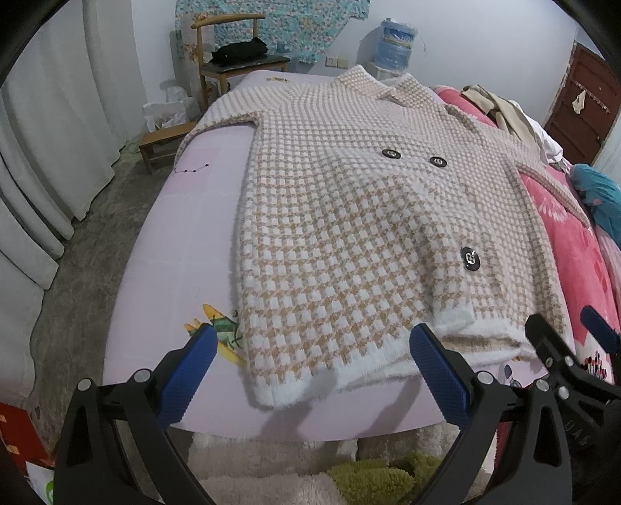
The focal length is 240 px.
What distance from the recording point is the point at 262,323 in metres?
0.168

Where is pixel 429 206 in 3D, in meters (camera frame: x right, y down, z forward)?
(0.115, -0.052, 0.205)

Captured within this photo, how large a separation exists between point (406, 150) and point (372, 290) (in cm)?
25.2

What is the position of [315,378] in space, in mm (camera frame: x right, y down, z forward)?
(4, 83, 154)

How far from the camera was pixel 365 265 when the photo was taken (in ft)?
0.642

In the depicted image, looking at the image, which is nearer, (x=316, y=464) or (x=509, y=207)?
(x=316, y=464)

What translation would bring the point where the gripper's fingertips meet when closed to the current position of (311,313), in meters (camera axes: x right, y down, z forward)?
(0.001, 0.004, 0.046)

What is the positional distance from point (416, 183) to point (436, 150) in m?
0.161

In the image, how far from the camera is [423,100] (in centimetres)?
42.7

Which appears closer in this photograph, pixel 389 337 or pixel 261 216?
pixel 389 337

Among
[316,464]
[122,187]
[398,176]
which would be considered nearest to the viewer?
[316,464]

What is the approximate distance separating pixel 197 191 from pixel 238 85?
410mm

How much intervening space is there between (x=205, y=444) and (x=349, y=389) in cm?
13.1

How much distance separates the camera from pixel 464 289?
0.530ft

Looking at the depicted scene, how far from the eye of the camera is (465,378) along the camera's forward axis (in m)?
0.066

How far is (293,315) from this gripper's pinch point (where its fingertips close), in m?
0.046

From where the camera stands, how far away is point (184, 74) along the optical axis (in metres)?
1.131

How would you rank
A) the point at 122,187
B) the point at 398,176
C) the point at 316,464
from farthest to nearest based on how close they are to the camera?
the point at 122,187
the point at 398,176
the point at 316,464

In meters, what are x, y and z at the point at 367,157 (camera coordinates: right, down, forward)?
(0.073, -0.132, 0.279)

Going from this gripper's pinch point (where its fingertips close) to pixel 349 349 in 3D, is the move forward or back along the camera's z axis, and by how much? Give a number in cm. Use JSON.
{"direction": "forward", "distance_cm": 3.3}

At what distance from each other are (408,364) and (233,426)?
5.73 inches

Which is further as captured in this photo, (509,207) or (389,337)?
(509,207)

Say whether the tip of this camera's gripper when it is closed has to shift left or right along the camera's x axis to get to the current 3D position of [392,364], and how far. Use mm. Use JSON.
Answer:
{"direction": "right", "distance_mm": 63}

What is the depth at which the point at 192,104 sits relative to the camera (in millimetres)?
1165

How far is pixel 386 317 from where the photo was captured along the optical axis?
17.3 cm

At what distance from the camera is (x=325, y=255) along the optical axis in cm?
20.4

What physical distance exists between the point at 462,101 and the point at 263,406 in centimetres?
82.4
